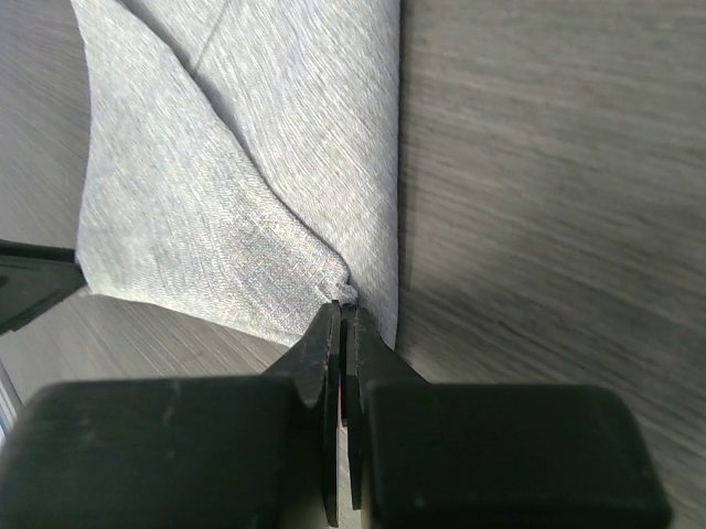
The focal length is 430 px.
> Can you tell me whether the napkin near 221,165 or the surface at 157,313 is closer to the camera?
the napkin near 221,165
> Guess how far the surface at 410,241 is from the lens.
14cm
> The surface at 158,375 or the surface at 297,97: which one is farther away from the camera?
the surface at 158,375
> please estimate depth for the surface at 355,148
14cm
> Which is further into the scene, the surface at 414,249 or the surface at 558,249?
the surface at 414,249
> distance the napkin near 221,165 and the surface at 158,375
16cm
